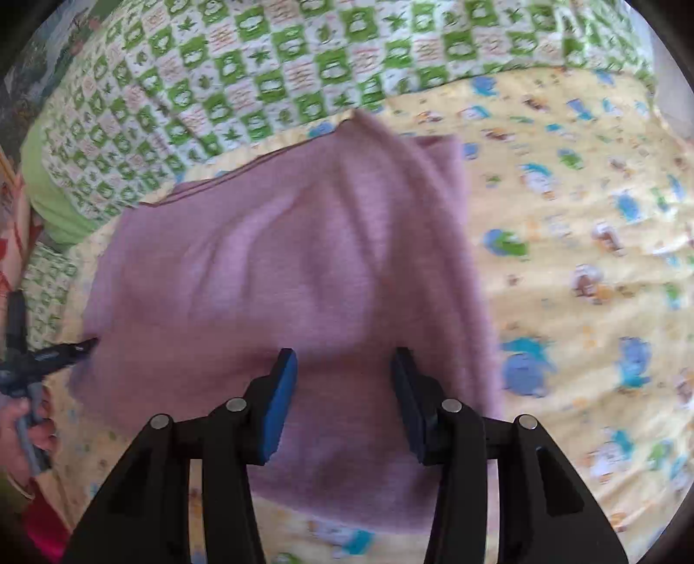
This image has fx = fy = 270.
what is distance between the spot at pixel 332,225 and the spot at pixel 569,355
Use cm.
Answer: It's about 16.4 cm.
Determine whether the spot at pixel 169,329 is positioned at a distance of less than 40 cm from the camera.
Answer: yes
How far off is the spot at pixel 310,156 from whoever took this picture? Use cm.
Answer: Depth: 22.3 cm.
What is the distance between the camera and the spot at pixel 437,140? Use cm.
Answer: 16.8 cm.
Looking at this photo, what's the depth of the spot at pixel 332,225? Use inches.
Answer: Looks like 6.6 in.
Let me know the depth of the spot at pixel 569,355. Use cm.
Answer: The depth is 10.1 cm.
